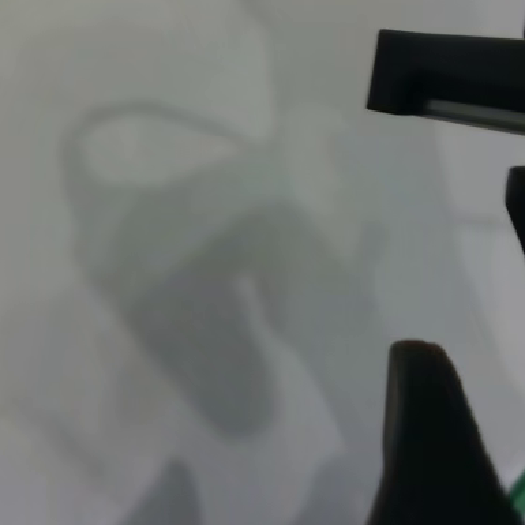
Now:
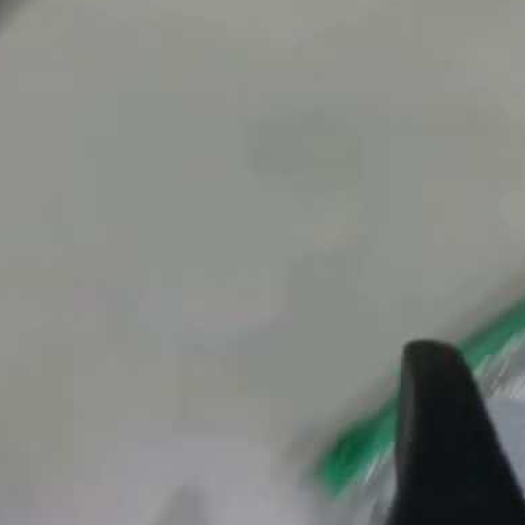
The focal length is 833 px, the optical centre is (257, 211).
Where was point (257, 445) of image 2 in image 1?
out of view
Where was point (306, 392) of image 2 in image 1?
out of view
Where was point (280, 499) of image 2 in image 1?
out of view
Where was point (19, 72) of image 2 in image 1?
out of view
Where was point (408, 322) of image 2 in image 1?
out of view
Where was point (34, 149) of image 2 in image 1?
out of view
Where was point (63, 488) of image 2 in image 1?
out of view
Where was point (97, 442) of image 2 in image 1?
out of view
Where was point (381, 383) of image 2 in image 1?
out of view
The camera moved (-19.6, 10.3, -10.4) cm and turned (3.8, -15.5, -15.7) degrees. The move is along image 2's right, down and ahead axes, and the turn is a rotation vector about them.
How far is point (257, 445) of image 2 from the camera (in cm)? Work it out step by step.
Same point in image 1: out of view, so can't triangulate
Depth ≈ 25.1 cm
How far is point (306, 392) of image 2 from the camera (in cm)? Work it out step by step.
Same point in image 1: out of view, so can't triangulate
Depth ≈ 25.9 cm
